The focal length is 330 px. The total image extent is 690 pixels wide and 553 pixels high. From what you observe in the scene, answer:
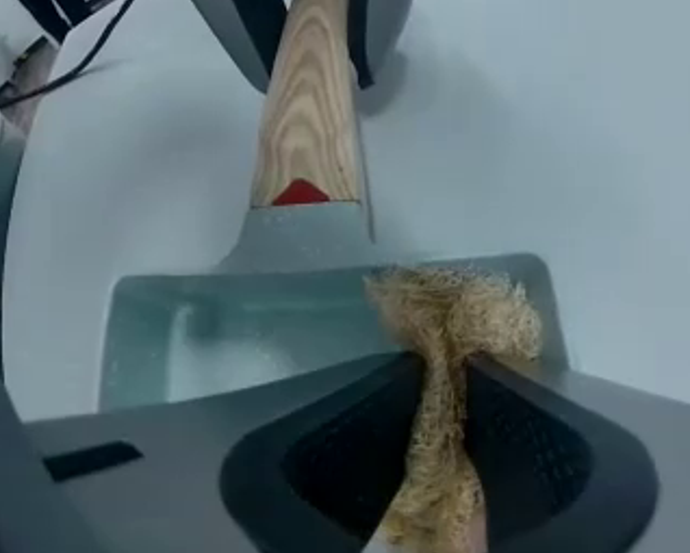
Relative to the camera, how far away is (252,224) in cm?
11.4

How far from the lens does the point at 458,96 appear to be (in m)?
0.147

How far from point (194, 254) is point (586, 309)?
6.99 inches

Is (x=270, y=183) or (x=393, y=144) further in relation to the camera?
(x=393, y=144)

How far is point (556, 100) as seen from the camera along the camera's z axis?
130 mm

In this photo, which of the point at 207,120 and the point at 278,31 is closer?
the point at 278,31

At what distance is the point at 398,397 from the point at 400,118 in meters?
0.129

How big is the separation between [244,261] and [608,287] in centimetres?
13.8

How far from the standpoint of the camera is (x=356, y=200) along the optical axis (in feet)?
0.346

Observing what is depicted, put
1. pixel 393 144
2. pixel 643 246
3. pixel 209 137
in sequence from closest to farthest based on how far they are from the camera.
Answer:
1. pixel 643 246
2. pixel 393 144
3. pixel 209 137

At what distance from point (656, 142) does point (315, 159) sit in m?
0.169

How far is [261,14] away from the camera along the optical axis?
0.356ft

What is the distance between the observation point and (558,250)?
116 mm

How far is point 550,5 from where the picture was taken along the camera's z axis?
0.143m

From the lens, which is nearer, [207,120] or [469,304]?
[469,304]

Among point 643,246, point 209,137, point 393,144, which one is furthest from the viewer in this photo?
point 209,137

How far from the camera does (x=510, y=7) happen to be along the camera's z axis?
0.151m

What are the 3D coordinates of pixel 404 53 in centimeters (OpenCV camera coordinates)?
(2.9, -13.0, 16.3)

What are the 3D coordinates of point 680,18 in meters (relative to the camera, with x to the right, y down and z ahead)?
(0.239, -0.185, 0.108)

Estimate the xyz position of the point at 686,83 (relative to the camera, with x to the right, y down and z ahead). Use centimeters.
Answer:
(20.1, -10.9, 10.3)

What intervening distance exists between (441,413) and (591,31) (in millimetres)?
234

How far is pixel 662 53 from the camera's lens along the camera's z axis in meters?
0.111

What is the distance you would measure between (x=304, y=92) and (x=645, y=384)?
0.169 metres
